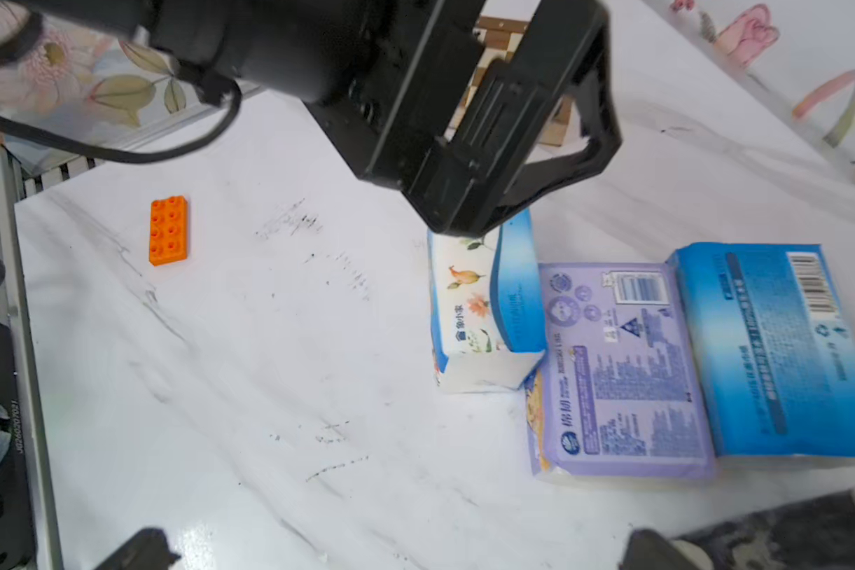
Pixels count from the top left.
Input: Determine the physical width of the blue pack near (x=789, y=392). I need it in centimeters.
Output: I'd say 9.5 centimeters.
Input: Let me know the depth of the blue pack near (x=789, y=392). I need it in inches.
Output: I'd say 11.0 inches.
